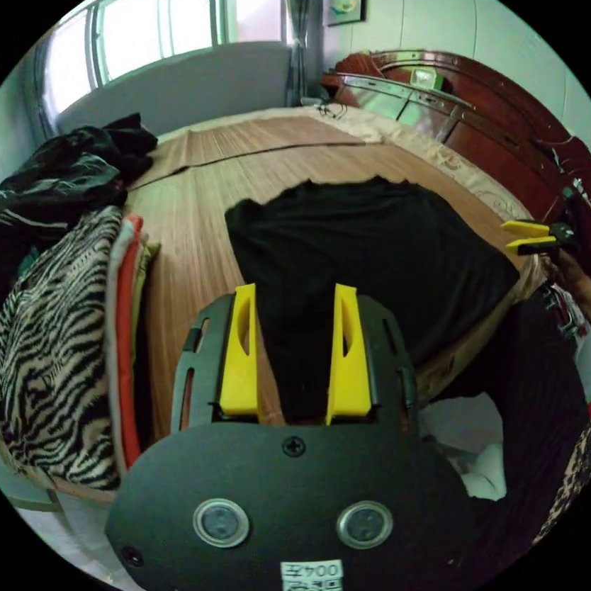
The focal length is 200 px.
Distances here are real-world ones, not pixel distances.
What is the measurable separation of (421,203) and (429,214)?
1.88 inches

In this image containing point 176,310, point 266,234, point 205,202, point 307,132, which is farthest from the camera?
point 307,132

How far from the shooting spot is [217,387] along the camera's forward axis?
66 mm

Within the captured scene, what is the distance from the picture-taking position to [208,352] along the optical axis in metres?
0.078

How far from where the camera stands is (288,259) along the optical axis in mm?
292

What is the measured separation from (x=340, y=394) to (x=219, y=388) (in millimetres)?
44

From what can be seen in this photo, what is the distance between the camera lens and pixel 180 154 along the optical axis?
0.585m

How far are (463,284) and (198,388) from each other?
1.310 feet

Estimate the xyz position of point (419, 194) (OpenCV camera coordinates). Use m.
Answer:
(0.336, -0.271, 0.439)

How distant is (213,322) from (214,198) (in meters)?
0.427

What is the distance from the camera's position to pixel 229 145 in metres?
0.618

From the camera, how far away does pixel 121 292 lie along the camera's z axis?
0.204 meters

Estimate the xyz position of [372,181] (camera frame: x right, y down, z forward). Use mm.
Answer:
(207, -306, 463)

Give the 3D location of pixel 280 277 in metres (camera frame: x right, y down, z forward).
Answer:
(-0.021, -0.025, 0.274)

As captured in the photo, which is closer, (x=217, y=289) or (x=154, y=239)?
(x=217, y=289)

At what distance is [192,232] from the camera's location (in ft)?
1.143

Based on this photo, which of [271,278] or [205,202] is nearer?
[271,278]

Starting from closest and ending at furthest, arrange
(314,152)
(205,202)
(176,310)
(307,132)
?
(176,310) < (205,202) < (314,152) < (307,132)

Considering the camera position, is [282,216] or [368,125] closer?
[282,216]

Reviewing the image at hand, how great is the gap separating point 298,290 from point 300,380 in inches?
4.39

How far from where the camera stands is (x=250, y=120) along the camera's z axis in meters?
0.896

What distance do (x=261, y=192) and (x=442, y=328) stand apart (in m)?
0.445

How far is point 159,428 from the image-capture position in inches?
6.87
